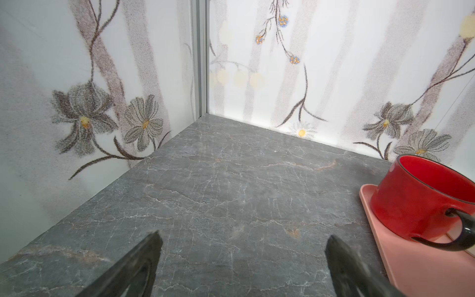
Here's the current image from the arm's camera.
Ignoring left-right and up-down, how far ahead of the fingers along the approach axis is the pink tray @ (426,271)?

5.3 cm

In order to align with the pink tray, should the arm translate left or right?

Right

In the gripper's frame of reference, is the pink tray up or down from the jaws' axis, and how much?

13.1 cm down

